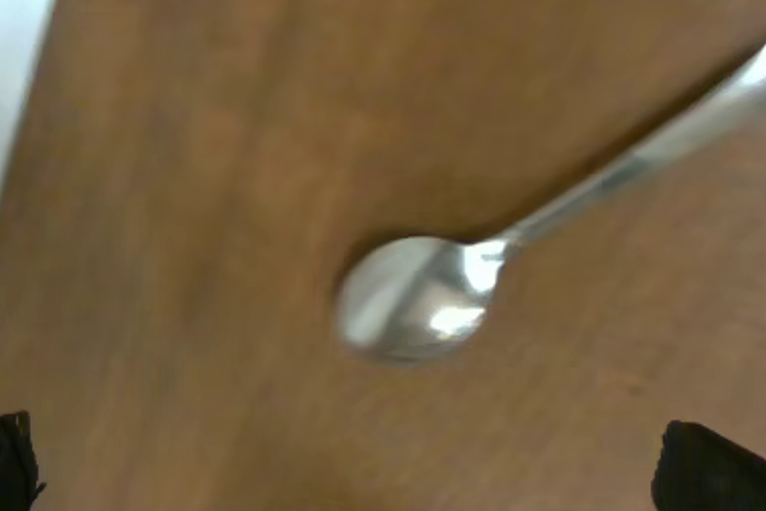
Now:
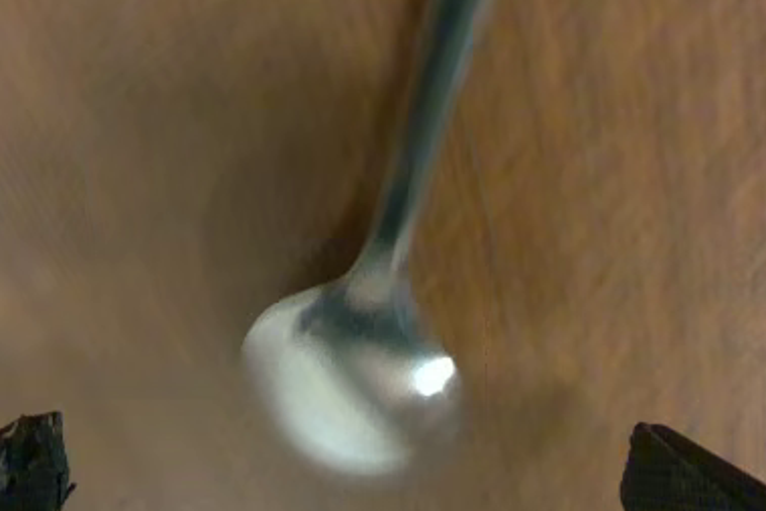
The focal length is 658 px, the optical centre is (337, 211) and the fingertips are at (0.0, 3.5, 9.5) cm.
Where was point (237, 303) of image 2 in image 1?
[383, 229]
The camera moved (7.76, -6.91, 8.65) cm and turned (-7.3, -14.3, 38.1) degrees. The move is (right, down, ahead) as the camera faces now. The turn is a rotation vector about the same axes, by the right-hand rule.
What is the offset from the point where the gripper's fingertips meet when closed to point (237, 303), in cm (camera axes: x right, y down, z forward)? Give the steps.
In image 1: (383, 229)
Lens distortion: small
With the camera's turn undone = (383, 229) rotated by (7.3, 14.3, -38.1) degrees = (517, 60)
Disparity in x = 517 - 237 = 280 px
Pixels from centre = 517 - 337 = 180 px
Depth = (focal length * move right - pixels from centre * move ahead) / disparity = (658 * 7.76 - 180 * 8.65) / 280 = (5106.08 - 1557) / 280 = 3549.08 / 280 = 12.7 cm
Right of the camera = (x - centre x) * depth / focal length = (237 - 337) * 12.7 / 658 = -1.9 cm
Down from the camera = (y - centre y) * depth / focal length = (303 - 211) * 12.7 / 658 = 1.8 cm
From the fingertips = (right, down, depth) - fingertips = (-1.9, 1.8, 12.7) - (0.0, 3.5, 9.5) = (-1.9, -1.7, 3.2) cm
Between the fingers? no
